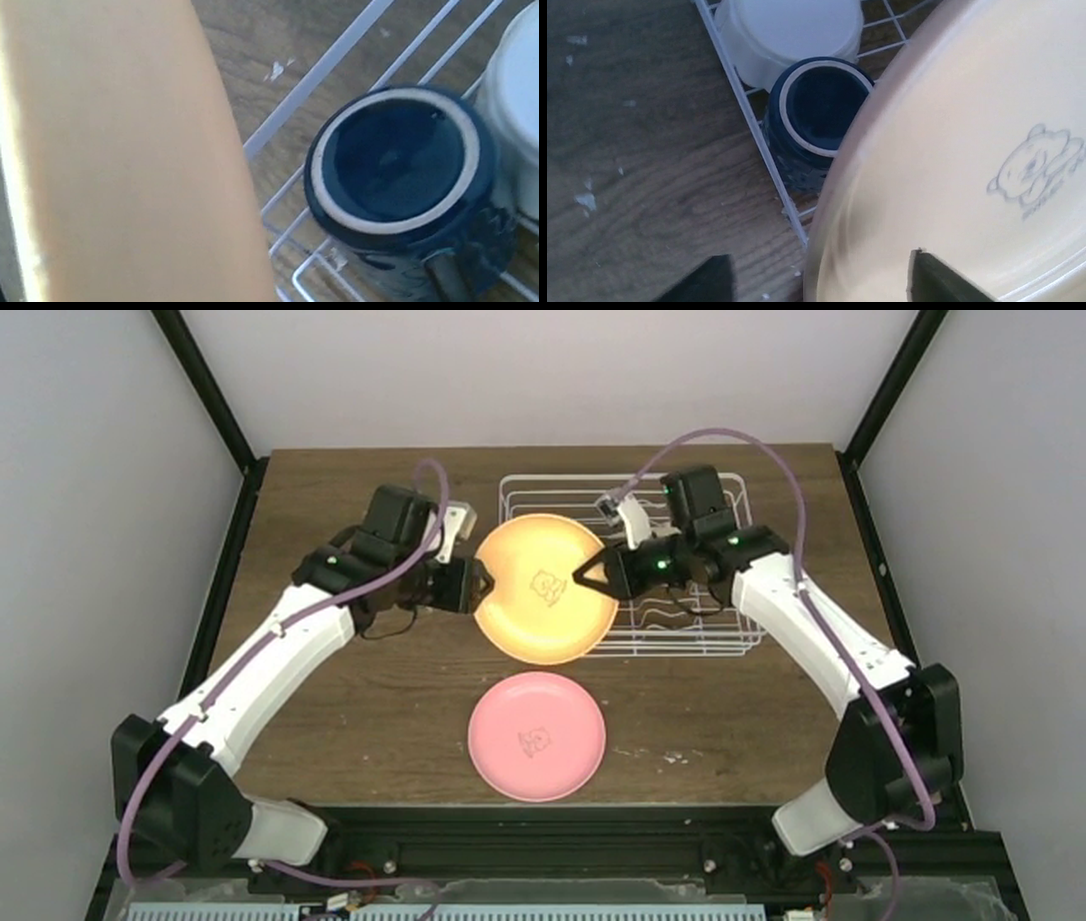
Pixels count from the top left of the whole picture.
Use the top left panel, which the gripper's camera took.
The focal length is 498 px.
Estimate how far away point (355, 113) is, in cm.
23.0
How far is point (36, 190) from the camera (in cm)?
5.1
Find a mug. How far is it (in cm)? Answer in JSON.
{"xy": [404, 188], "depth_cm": 20.5}
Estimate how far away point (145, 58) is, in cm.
6.4
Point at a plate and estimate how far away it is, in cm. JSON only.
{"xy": [131, 201], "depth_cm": 5.6}
